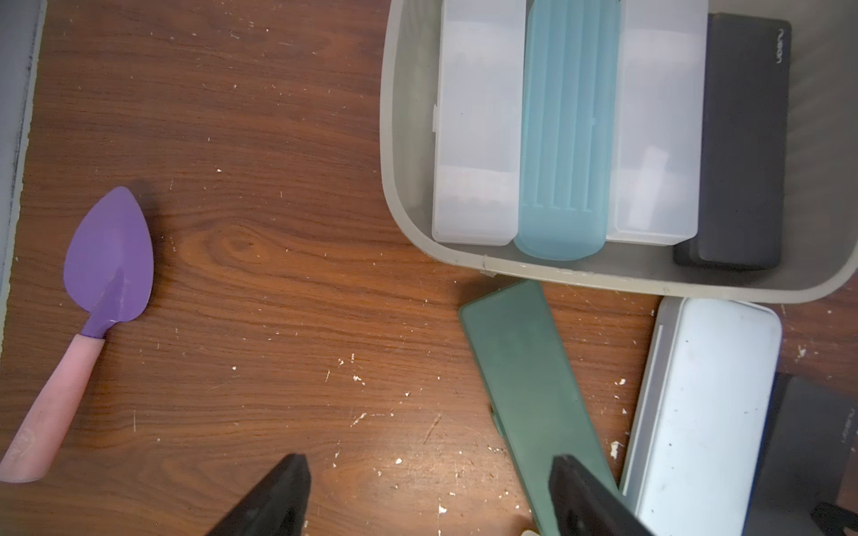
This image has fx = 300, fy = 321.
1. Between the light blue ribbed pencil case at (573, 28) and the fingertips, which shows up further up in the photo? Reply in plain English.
The light blue ribbed pencil case at (573, 28) is further up in the photo.
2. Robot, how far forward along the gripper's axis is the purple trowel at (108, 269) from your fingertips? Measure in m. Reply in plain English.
0.164 m forward.
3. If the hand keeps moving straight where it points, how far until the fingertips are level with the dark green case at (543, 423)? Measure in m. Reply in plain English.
Close to 0.104 m.
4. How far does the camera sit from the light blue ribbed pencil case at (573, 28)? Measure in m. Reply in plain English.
Roughly 0.252 m.
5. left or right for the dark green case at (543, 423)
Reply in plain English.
Right.
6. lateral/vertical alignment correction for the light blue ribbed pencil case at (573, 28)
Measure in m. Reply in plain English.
About 0.121 m right and 0.153 m up.
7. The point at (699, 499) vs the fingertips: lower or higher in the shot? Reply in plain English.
In the shot, the point at (699, 499) appears lower than the fingertips.
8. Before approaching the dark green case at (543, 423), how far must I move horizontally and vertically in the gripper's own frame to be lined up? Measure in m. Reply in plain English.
The gripper should go 0.091 m right and 0.113 m down.
